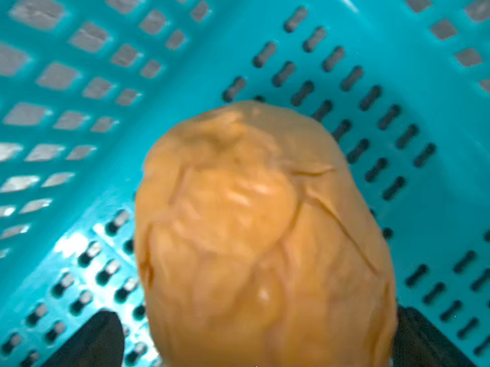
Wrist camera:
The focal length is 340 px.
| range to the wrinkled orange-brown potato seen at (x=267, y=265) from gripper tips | 34 mm |
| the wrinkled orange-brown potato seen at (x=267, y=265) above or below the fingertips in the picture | above |
